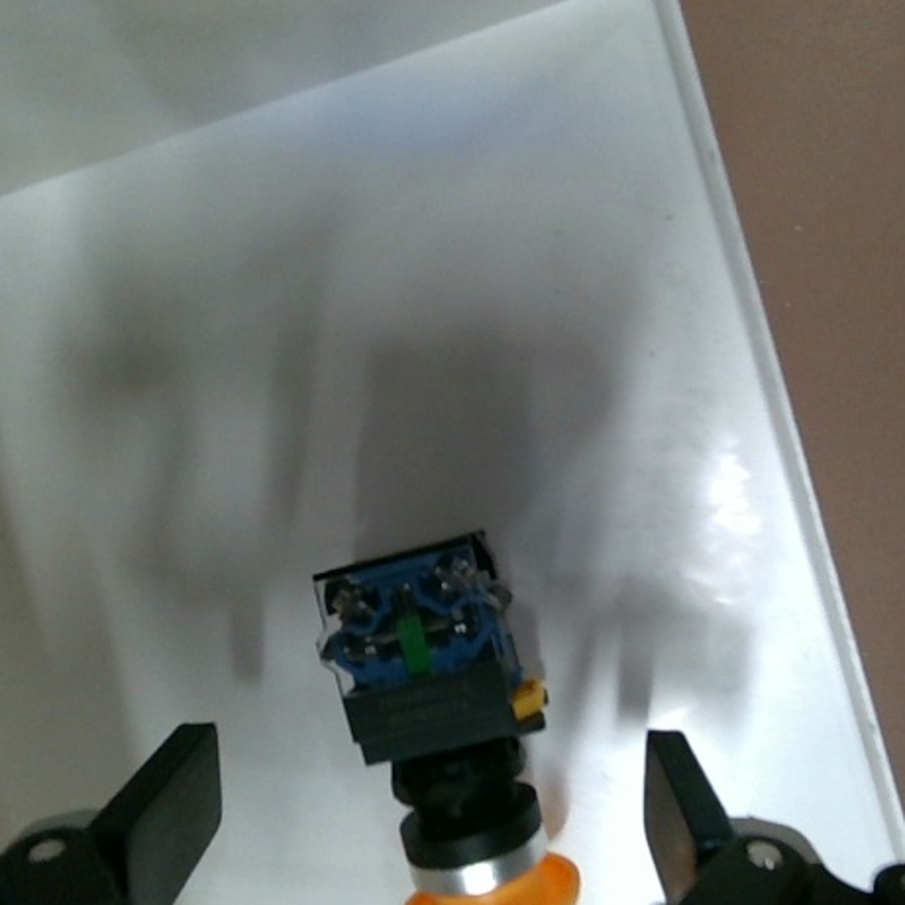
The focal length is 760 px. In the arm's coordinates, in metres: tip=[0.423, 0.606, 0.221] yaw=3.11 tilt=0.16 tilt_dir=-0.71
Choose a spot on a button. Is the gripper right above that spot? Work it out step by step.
Button: pixel (440, 758)
Where the gripper would land: (439, 750)
Error right in the image: about 0.001 m
Error up in the image: about 0.002 m
Image right, in the arm's axes = (cos(yaw), sin(yaw)) = (cos(3.11), sin(3.11)) = (-1.000, 0.032)
Image up, in the arm's axes = (-sin(yaw), cos(yaw)) = (-0.032, -1.000)
Move = error right * image right + error up * image up = 0.001 * (-1.000, 0.032) + 0.002 * (-0.032, -1.000) = (-0.001, -0.002) m
Target = tip + move = (0.423, 0.606) + (-0.001, -0.002) = (0.422, 0.604) m
Length of the move = sqrt((-0.001)^2 + (-0.002)^2) = 0.002 m
Lined up (within 0.02 m)? 0.002 < 0.02, so yes
